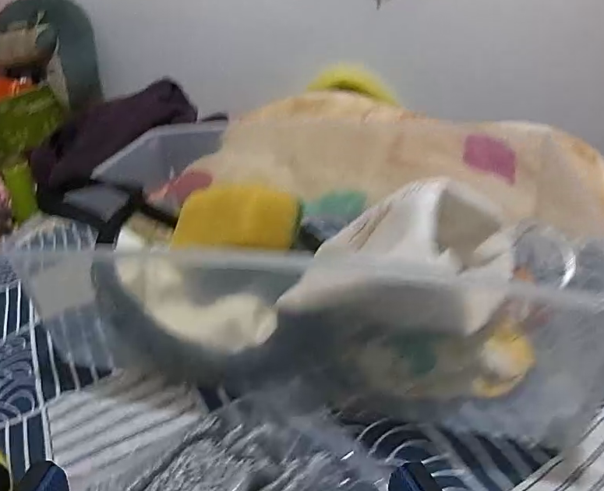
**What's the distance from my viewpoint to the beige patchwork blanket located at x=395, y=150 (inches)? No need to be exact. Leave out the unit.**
11

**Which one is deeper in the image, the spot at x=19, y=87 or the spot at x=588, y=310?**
spot at x=19, y=87

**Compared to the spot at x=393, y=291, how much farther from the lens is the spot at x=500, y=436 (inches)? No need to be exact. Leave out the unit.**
1

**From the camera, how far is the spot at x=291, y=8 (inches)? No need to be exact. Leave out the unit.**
56

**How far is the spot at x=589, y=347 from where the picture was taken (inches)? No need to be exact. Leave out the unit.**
5

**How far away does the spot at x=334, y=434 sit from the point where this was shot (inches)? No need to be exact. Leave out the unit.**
7

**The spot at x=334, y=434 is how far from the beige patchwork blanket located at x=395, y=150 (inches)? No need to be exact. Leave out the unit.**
7

